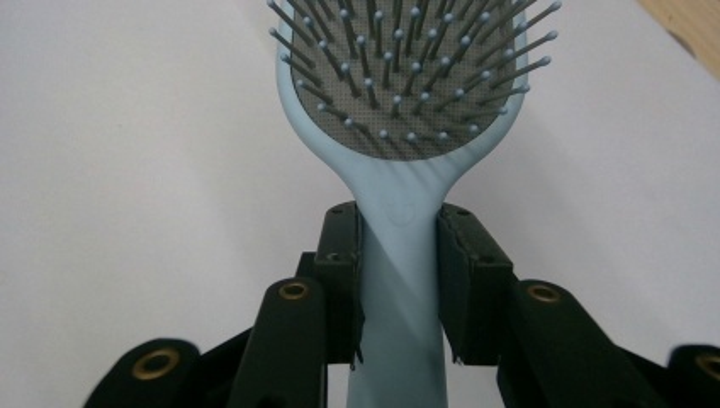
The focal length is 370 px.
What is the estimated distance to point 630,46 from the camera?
268 millimetres

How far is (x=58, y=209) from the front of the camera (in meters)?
0.215

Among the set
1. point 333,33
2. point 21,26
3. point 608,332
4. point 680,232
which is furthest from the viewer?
point 21,26

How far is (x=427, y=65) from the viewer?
0.093 m

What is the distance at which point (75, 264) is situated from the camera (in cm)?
20.7

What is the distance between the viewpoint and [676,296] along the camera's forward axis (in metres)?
0.213

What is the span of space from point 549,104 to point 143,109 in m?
0.268

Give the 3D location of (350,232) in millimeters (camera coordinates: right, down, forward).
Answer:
(-2, 6, 85)

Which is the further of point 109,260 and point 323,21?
point 109,260

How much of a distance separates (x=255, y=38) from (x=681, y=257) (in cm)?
30.6

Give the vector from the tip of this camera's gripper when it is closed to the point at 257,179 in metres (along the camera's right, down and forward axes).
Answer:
(-0.071, -0.021, 0.112)

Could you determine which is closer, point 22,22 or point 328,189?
point 328,189

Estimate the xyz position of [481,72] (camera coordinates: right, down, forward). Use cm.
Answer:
(3.0, -3.3, 9.2)

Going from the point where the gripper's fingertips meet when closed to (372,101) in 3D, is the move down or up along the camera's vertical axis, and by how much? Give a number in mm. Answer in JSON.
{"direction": "up", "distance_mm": 32}

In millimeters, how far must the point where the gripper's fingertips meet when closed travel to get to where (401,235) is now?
22

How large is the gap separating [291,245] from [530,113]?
0.590 feet

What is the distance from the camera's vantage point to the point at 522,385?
0.059 metres

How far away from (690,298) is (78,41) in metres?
0.417

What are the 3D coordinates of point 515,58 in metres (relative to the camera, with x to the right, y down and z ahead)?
(0.040, -0.037, 0.093)

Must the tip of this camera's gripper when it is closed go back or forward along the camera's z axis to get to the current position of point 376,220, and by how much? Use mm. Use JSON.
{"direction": "back", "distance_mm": 20}

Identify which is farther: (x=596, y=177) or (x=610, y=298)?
(x=596, y=177)

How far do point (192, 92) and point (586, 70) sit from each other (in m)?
0.272

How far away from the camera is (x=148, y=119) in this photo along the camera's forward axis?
0.767 ft

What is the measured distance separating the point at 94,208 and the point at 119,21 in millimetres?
135

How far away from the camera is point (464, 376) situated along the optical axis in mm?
195

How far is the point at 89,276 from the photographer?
205 mm

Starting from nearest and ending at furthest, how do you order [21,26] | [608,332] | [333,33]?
[333,33] → [608,332] → [21,26]
